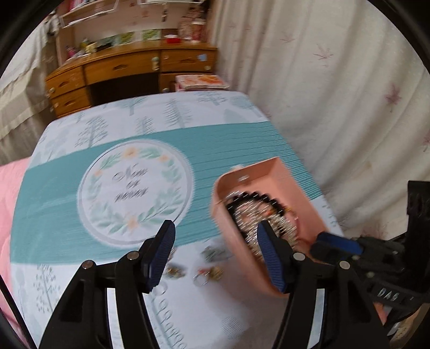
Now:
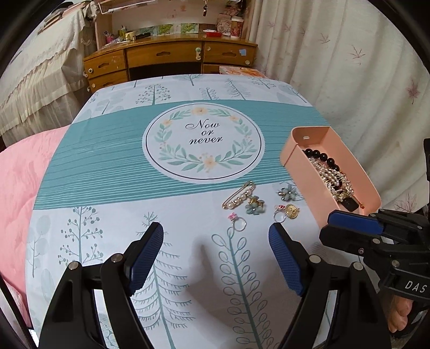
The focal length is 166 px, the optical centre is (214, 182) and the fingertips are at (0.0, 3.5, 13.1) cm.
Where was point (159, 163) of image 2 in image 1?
[90, 225]
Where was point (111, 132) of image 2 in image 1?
[54, 186]
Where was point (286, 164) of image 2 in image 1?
[215, 216]
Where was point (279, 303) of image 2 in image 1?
out of view
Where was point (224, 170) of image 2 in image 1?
[146, 232]
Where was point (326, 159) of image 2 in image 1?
[269, 200]
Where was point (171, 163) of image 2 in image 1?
[100, 225]
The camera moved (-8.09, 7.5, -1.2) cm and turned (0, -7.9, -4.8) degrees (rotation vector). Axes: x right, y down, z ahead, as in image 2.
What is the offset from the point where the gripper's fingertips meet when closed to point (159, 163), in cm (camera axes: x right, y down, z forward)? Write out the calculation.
Same point in image 1: (90, 225)
Lens distortion: too large to triangulate
Depth ≈ 22.0 cm
Right of the camera ≈ -7.6 cm
Down from the camera ≈ -2.6 cm
Offset = (right, down, depth) - fingertips = (-7.6, -2.6, 22.0) - (0.0, 3.5, 13.1) = (-7.6, -6.1, 8.9) cm
Between the fingers? no
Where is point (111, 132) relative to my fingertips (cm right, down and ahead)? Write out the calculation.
Same point in image 1: (54, 186)
Lens distortion: too large to triangulate
Depth ≈ 25.3 cm
Right of the camera ≈ -18.9 cm
Down from the camera ≈ -9.1 cm
Offset = (right, down, depth) - fingertips = (-18.9, -9.1, 25.3) - (0.0, 3.5, 13.1) = (-18.9, -12.6, 12.2) cm
Between the fingers? no
